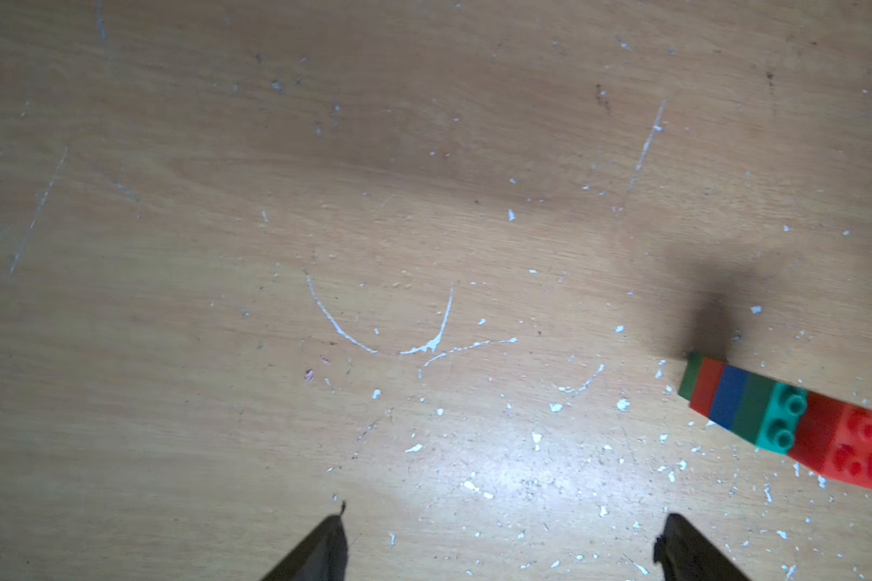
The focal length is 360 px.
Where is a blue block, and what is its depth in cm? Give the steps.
Position in the image: (732, 380)
Edge pixels: (718, 424), (738, 368)
Size in the image = sqrt((738 - 718)**2 + (424 - 368)**2) = 59 px
Actual size ~ 3.1 cm
Distance from the camera = focal length * actual size / size in the image = 360 * 3.1 / 59 = 18.9 cm
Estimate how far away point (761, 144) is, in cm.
25.1
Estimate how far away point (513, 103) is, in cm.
23.8
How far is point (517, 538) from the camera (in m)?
0.277
